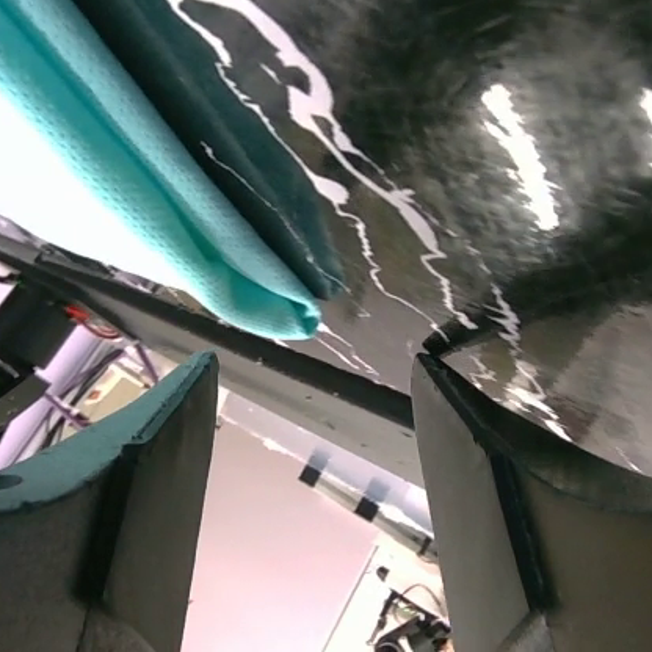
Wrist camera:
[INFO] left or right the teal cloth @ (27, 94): Left.
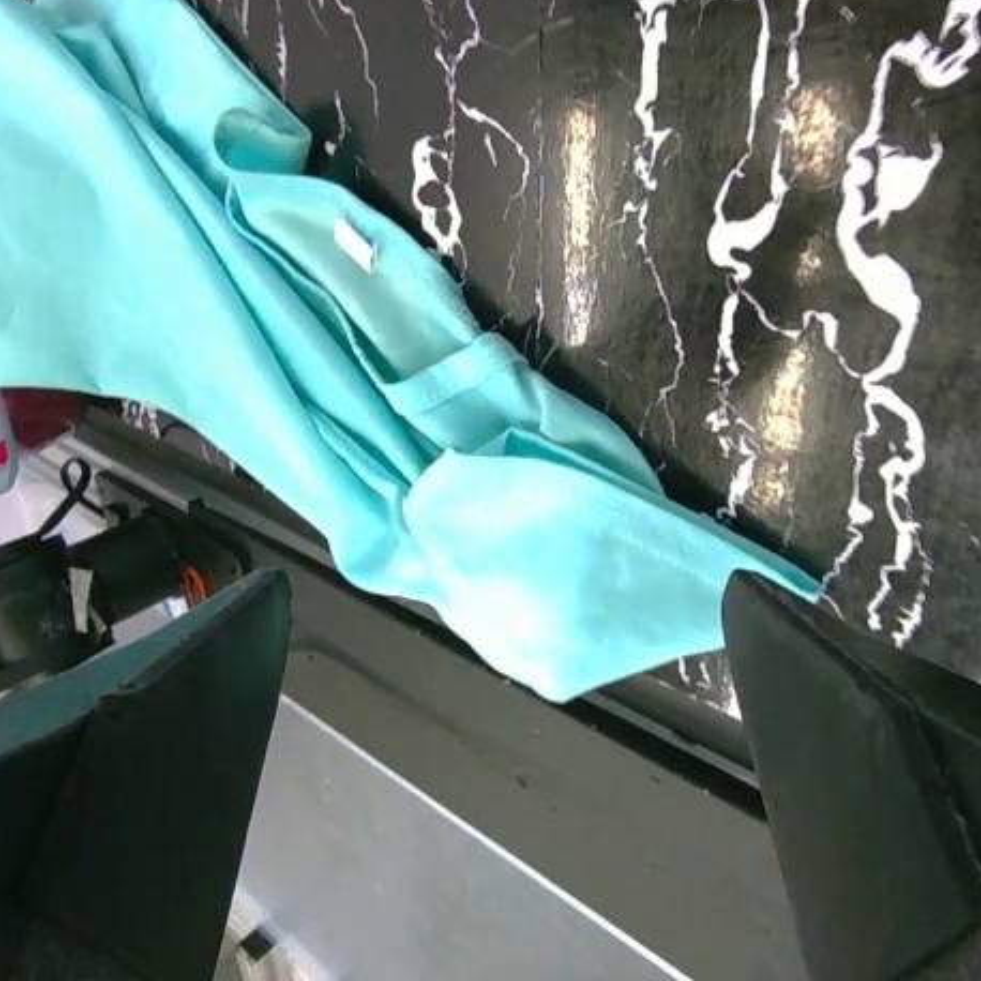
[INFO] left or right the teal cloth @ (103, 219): Left.
